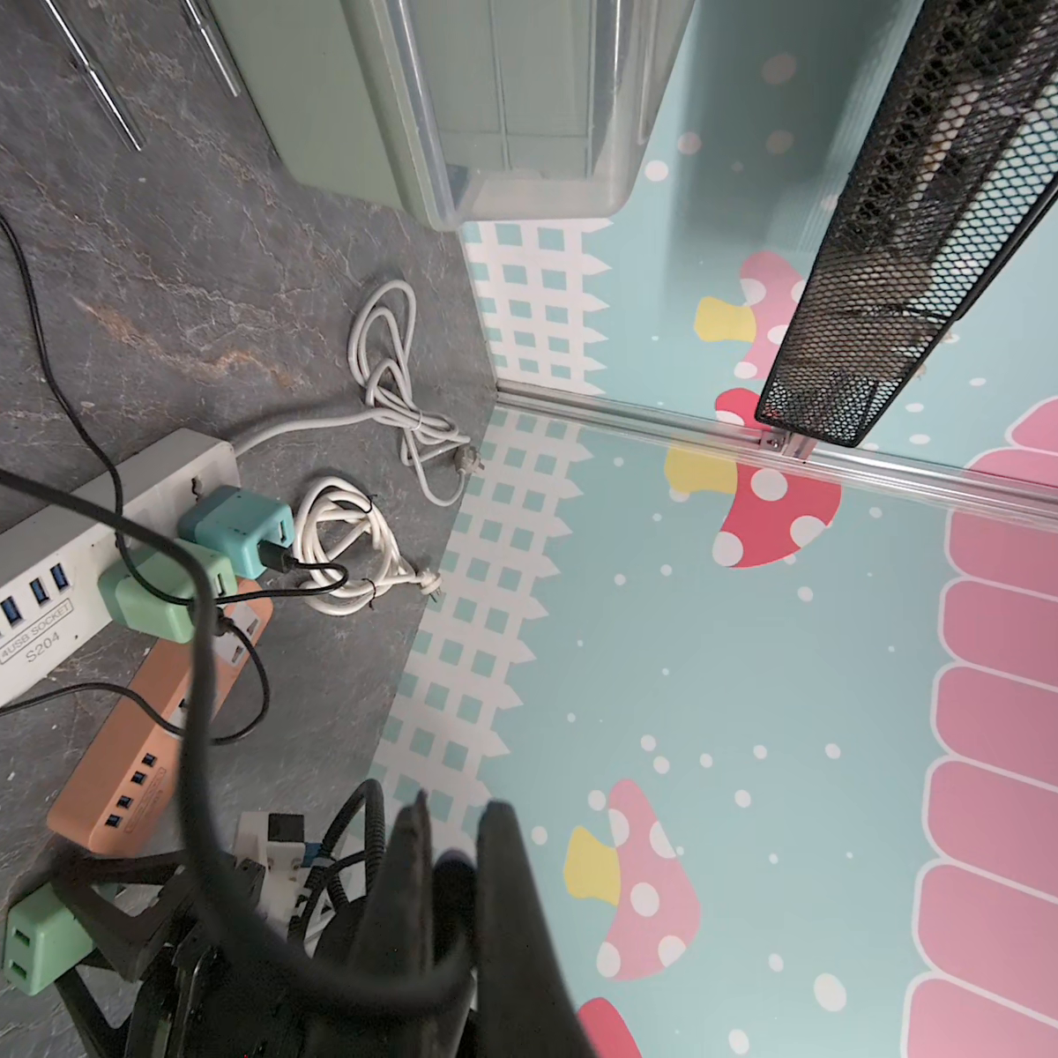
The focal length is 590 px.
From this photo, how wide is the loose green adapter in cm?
Approx. 4.4 cm

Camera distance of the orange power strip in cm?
Approx. 33.3 cm

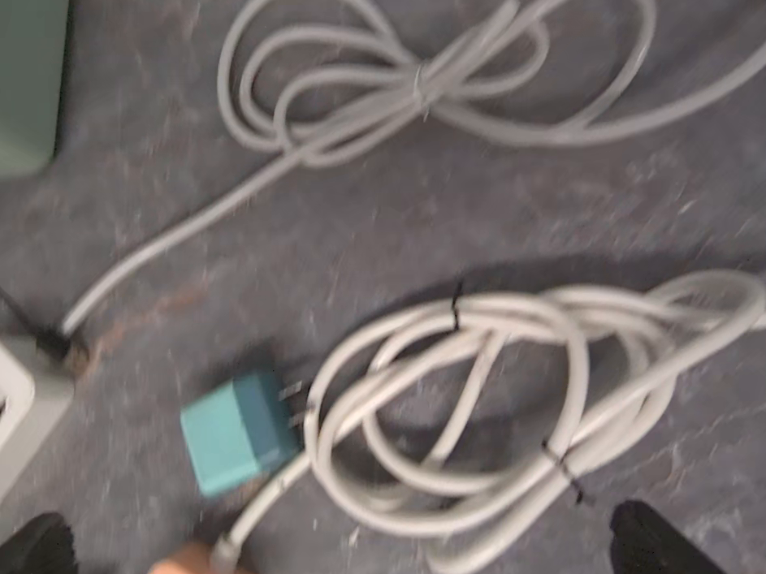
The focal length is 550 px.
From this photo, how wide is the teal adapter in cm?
Approx. 5.2 cm

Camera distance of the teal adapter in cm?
Approx. 25.6 cm

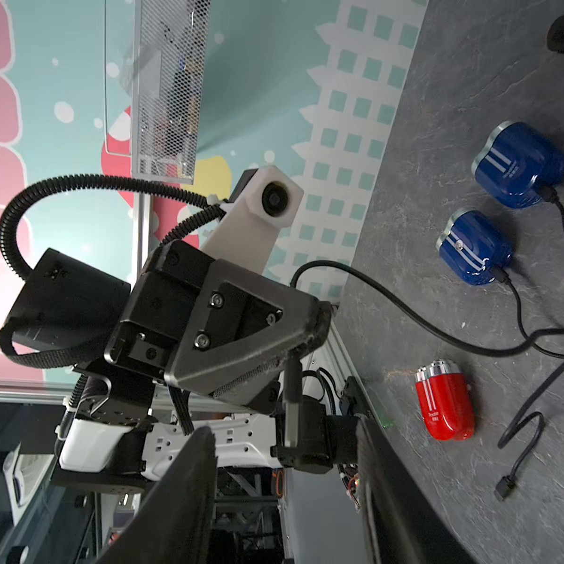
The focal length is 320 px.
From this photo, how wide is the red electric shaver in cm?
Approx. 4.9 cm

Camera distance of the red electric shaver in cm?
Approx. 31.3 cm

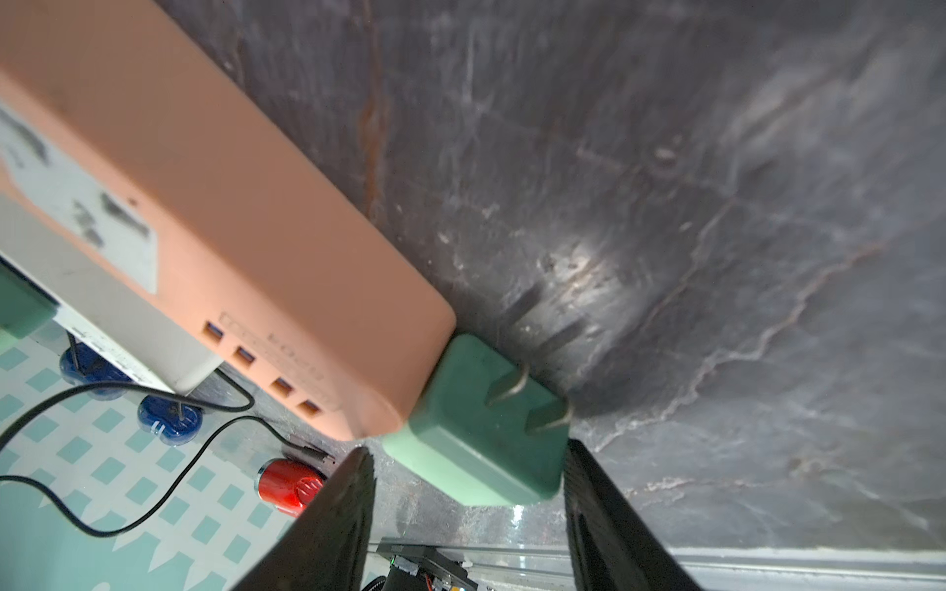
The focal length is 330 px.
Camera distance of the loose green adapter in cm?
Approx. 8.3 cm

